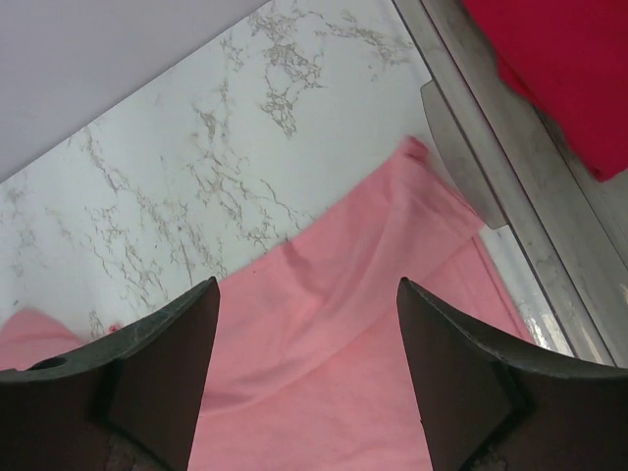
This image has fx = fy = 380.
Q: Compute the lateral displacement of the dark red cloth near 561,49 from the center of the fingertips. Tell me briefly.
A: I'd say 160 mm right.
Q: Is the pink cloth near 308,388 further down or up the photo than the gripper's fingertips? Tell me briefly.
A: In the photo, the pink cloth near 308,388 appears further down.
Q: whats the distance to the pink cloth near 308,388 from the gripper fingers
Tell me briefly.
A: 212 mm from the fingertips.
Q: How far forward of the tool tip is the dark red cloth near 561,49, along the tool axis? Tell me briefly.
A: Estimated 162 mm.
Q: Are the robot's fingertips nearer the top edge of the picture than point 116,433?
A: Yes.
